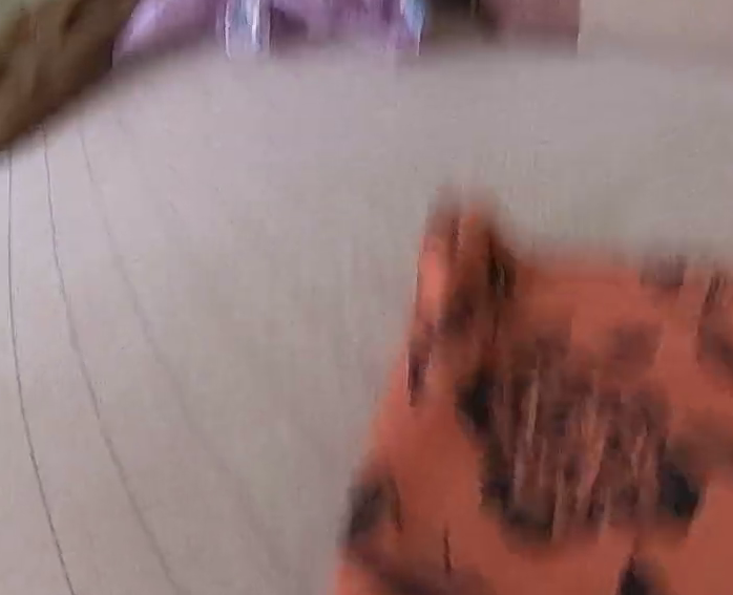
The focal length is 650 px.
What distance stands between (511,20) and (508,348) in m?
0.46

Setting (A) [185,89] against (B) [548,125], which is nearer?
(B) [548,125]

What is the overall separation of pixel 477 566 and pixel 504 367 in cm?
7.4

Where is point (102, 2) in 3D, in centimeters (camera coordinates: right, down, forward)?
(-27.8, -30.6, 56.8)

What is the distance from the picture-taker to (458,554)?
0.509ft

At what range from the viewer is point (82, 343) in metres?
0.29

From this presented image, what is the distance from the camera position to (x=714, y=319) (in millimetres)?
219

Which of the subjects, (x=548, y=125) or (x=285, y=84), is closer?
(x=548, y=125)

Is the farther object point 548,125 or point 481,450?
point 548,125

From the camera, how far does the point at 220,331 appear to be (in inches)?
10.89

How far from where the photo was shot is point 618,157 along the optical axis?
0.36m

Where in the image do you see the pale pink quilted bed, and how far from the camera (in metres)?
(65, 430), 0.247 metres

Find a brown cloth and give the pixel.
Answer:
(43,30)

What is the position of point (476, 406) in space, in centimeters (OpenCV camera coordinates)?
(3.4, 3.3, 19.5)

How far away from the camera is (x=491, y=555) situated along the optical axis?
0.15 metres

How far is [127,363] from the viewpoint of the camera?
27.1cm

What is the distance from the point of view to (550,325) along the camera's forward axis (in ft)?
0.73

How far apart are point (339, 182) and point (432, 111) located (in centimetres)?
10.2

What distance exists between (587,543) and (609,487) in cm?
2.0
